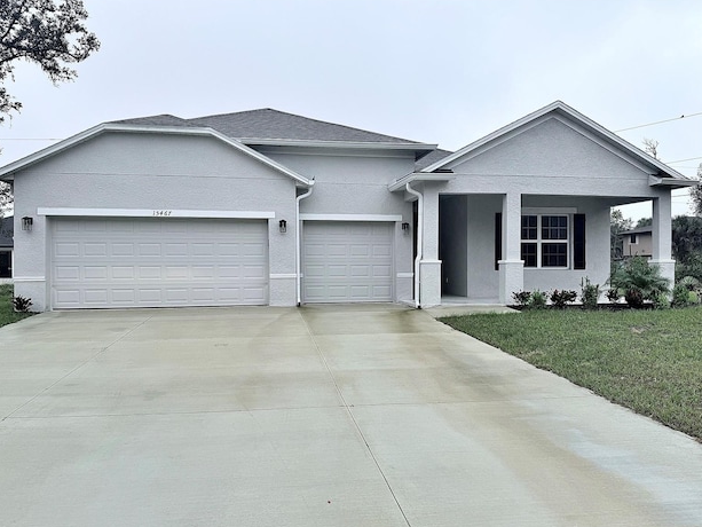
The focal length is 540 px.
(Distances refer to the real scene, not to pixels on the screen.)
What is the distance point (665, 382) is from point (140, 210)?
38.9 feet

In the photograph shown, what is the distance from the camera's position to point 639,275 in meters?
13.3

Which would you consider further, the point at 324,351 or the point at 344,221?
the point at 344,221

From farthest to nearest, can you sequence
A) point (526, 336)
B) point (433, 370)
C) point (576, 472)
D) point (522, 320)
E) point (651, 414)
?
point (522, 320) → point (526, 336) → point (433, 370) → point (651, 414) → point (576, 472)

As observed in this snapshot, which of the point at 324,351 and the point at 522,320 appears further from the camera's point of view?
the point at 522,320

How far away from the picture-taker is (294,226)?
1434 cm

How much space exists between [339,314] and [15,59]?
16.4 m

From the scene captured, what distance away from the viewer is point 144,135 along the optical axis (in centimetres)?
1358

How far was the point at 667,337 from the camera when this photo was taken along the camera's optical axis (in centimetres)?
922

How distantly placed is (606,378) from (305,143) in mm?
10411

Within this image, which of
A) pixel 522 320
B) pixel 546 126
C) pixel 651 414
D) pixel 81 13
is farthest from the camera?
pixel 81 13

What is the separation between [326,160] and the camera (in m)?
15.3

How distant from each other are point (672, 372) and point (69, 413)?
23.2 feet

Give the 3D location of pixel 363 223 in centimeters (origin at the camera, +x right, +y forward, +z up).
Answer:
(36, 1538, 113)

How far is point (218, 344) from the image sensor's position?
915cm

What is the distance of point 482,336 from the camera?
9747mm

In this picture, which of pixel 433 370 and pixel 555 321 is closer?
pixel 433 370

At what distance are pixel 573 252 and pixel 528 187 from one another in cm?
367

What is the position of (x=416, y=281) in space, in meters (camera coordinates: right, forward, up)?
(1.69, 13.92, -0.46)

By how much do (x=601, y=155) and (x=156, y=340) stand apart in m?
12.1

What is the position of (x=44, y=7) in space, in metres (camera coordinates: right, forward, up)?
(-10.82, 18.84, 9.02)

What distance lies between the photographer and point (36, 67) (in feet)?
65.2

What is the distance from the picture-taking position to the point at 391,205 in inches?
606
